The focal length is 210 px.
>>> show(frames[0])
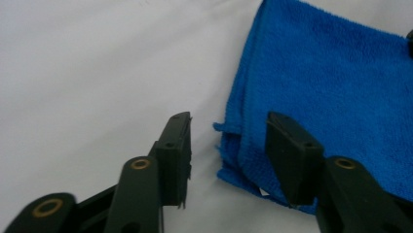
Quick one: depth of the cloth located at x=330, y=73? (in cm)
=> 16.8 centimetres
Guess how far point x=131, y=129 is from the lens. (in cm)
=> 13.6 centimetres
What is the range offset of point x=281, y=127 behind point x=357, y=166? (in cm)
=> 2.1 centimetres
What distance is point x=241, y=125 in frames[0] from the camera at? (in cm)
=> 12.2 centimetres
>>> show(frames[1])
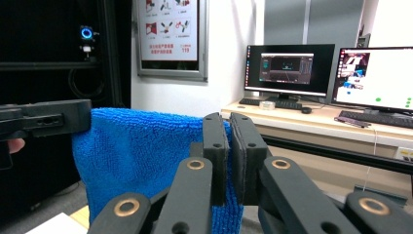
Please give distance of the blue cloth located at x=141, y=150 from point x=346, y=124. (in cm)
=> 125.0 centimetres
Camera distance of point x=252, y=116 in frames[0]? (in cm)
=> 13.0 centimetres
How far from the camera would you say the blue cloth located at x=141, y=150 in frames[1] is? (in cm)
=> 15.2 centimetres
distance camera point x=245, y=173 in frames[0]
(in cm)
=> 10.5 centimetres
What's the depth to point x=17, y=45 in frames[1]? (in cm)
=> 111.2 centimetres
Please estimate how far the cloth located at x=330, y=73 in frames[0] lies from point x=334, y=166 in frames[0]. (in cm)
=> 12.7 centimetres
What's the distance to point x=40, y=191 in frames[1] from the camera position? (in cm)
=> 146.4 centimetres
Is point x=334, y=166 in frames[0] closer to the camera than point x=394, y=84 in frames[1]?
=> Yes
